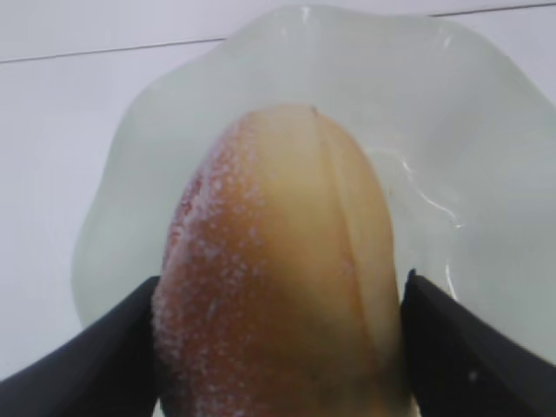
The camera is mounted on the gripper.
Camera-to-sugar-dusted golden-brown bun located at <282, 268> range, in centimetres? Roughly is fine. Seen from the camera, the sugar-dusted golden-brown bun located at <282, 268> lies at a depth of 9 cm.
Camera-to-spot at <118, 264> range, in centimetres? Roughly is fine. Seen from the camera, the spot at <118, 264> lies at a depth of 18 cm.
Camera-to-spot at <441, 26> range, in centimetres? Roughly is fine. Seen from the camera, the spot at <441, 26> lies at a depth of 19 cm.
Camera-to-spot at <391, 176> range, in centimetres? Roughly is fine. Seen from the camera, the spot at <391, 176> lies at a depth of 22 cm.
